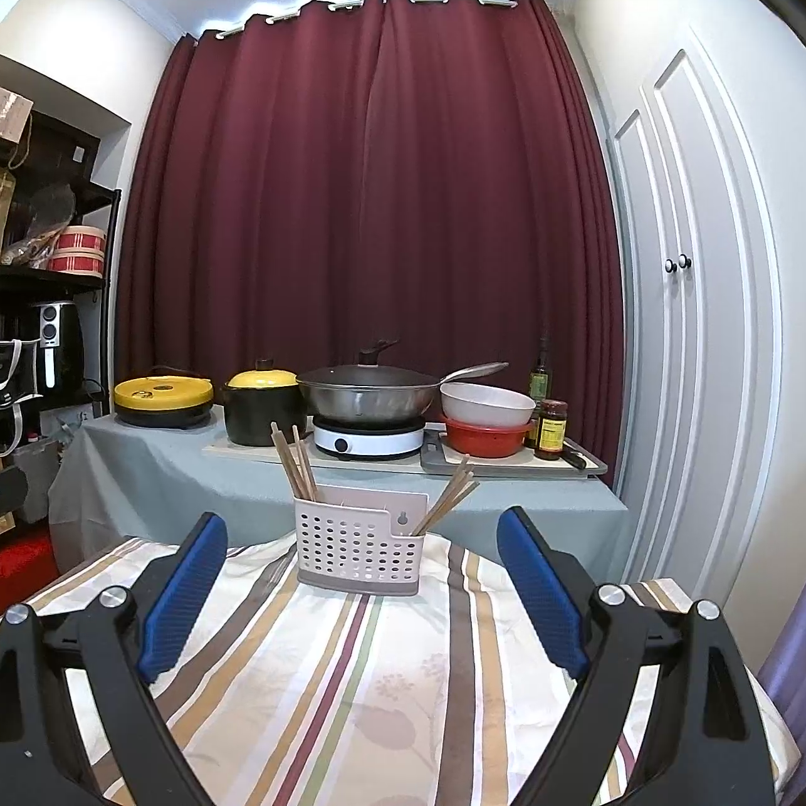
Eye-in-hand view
- the basket @ (x=355, y=544) breadth: 177 mm.
- estimated depth of the basket @ (x=355, y=544): 507 mm.
- depth of the handle @ (x=369, y=355): 852 mm.
- straight-line distance the basket @ (x=355, y=544) to the handle @ (x=369, y=355): 466 mm.
